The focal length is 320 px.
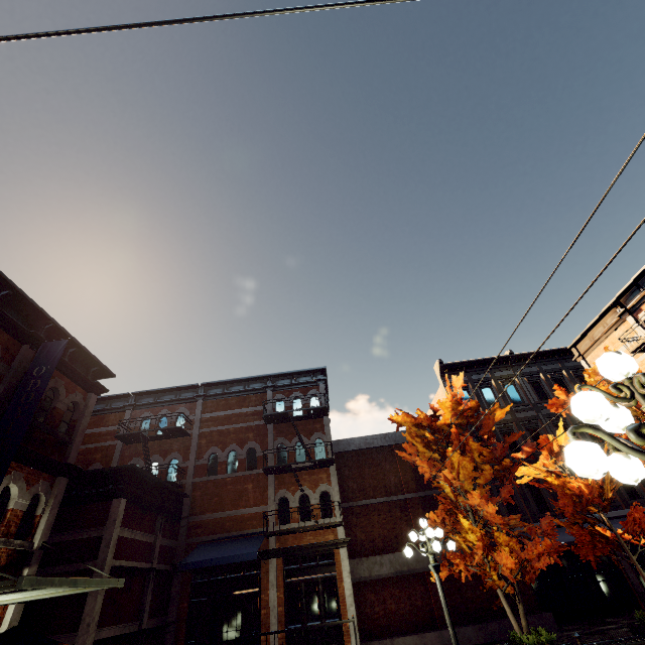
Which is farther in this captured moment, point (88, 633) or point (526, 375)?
point (526, 375)

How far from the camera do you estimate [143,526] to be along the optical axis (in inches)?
477

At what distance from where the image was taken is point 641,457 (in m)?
2.18

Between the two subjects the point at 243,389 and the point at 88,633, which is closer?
the point at 88,633

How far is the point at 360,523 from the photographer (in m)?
16.5

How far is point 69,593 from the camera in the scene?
7246 millimetres

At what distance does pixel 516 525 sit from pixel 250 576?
10.7 meters

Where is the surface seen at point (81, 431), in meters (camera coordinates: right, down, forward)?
(-8.05, 3.65, 10.76)

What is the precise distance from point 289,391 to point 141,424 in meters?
8.43

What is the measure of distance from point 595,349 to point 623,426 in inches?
791

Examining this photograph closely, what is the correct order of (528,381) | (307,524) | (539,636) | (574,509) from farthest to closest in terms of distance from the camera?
(528,381) > (307,524) > (574,509) > (539,636)

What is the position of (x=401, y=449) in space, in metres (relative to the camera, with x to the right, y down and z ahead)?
(4.52, 7.29, 18.44)

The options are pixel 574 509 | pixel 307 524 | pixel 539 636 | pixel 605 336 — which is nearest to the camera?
pixel 539 636

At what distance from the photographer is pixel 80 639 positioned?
8711 mm

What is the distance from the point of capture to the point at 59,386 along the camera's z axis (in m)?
10.3

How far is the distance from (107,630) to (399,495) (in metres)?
12.7

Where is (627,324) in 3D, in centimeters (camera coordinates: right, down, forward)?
(1515, 8, 1603)

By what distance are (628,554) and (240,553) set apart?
497 inches

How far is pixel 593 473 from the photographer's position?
83.7 inches

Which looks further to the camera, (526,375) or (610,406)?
(526,375)

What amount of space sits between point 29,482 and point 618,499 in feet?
84.9

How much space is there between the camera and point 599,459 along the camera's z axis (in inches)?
83.6

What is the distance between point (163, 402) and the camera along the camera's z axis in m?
18.5
